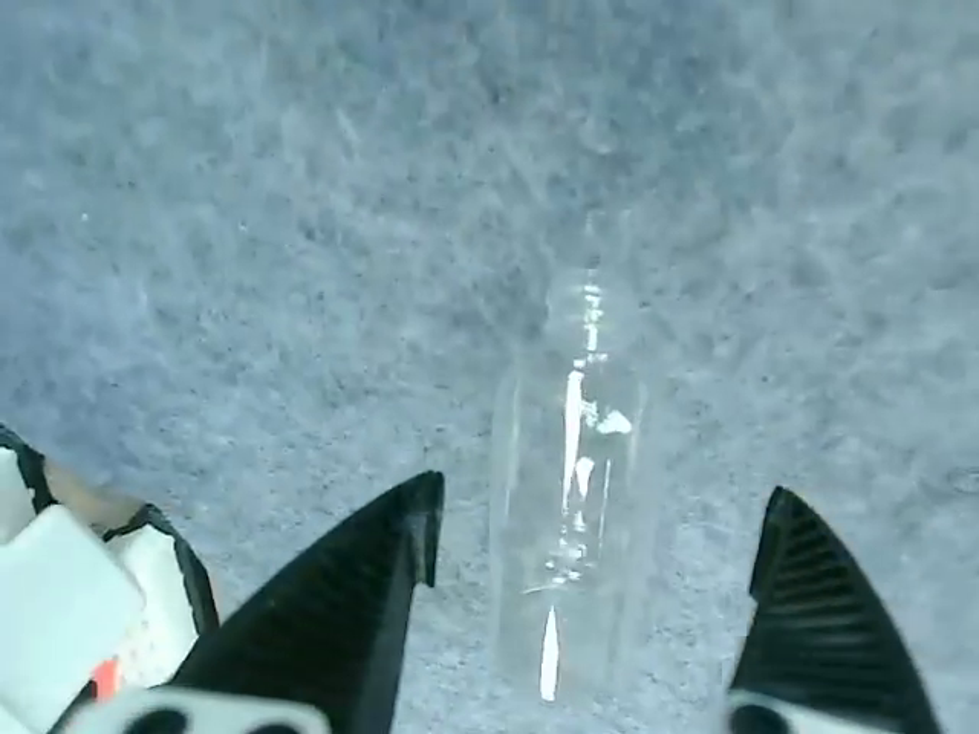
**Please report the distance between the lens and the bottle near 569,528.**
Looks like 19.9 cm.

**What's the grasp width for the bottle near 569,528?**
4.0 cm

